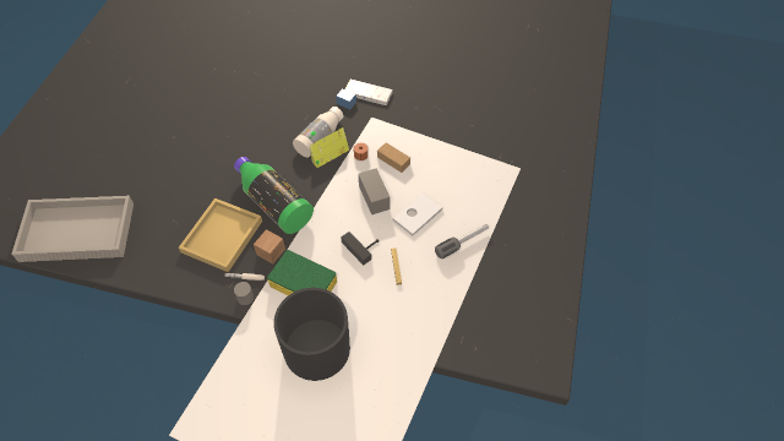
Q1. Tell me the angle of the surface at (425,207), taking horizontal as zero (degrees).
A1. 0°.

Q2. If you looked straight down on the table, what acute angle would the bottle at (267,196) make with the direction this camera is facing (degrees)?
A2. 44°.

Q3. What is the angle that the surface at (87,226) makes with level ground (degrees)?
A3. 0°.

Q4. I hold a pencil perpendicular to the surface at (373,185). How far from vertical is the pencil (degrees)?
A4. 1°.

